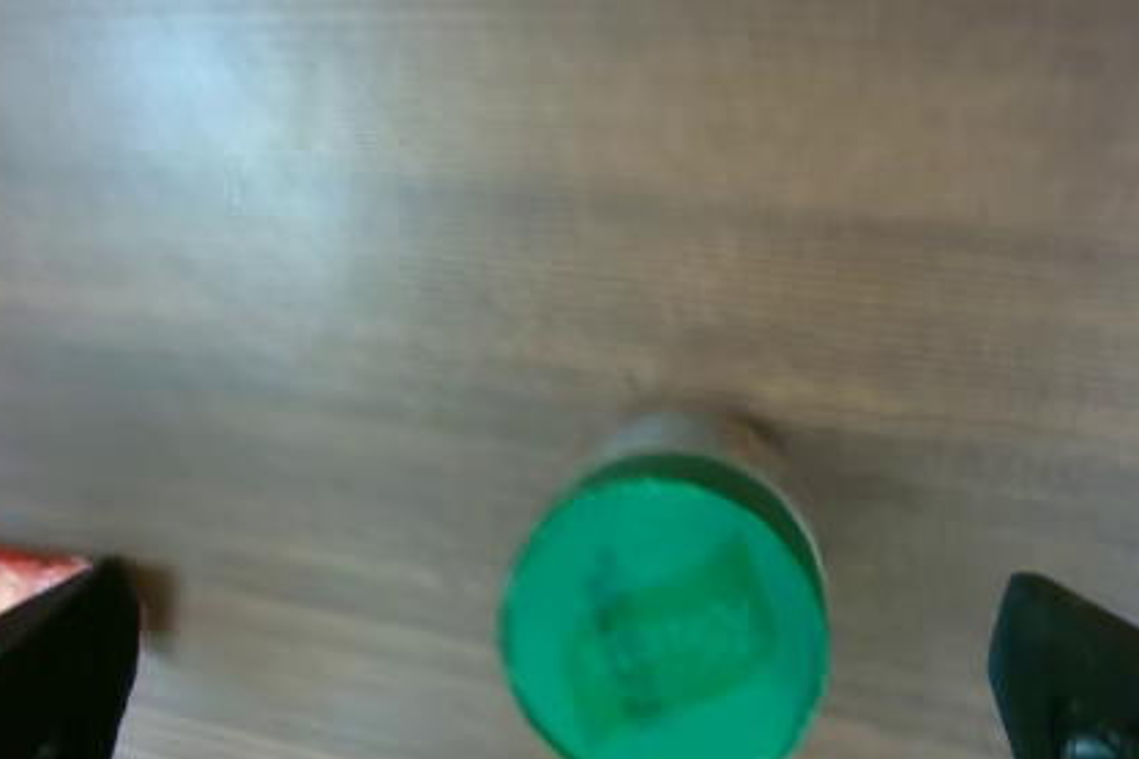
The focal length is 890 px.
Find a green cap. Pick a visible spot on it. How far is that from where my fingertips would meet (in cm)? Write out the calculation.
Where the fingertips would meet: at (563, 614), depth ~ 9.5 cm
Green cap: at (662, 610), depth ~ 15.7 cm
Ahead = object depth - fingertip depth = 15.7 - 9.5 = 6.2 cm
Right of the fingertips ~ 1.7 cm
Down from the fingertips ~ 2.2 cm
Straight-line distance = sqrt(ahead**2 + right**2 + down**2) = sqrt(6.2**2 + 1.7**2 + 2.2**2) = 6.8 cm
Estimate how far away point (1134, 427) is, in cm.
23.1
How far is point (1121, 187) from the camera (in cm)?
23.0
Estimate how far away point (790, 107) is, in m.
0.248
